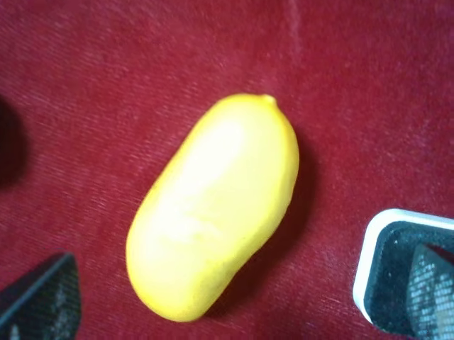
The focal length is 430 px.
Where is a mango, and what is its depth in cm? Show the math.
Position in the image: (218, 201)
Endpoints: (145, 304), (280, 112)
Apparent span = sqrt((280 - 145)^2 + (304 - 112)^2) = 235 px
True span: about 11.1 cm
Distance = focal length * true span / apparent span = 430 * 11.1 / 235 = 20.3 cm
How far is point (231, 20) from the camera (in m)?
0.233
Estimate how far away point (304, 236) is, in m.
0.238
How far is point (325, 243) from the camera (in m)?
0.237
